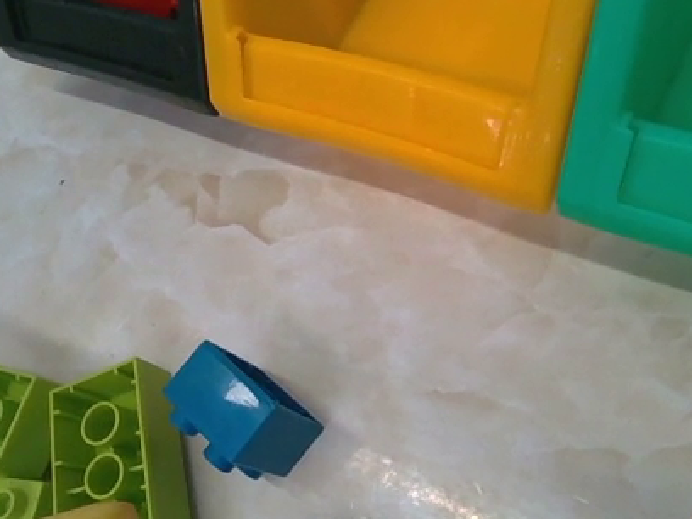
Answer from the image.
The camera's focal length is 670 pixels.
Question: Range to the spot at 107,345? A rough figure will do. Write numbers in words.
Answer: Twenty-four centimetres

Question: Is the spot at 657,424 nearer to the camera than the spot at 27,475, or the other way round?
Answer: The spot at 657,424

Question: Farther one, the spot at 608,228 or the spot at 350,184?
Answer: The spot at 350,184

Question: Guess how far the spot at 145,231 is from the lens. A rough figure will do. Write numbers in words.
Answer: Twenty-six centimetres

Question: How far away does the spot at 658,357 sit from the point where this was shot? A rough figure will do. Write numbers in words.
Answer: Seventeen centimetres

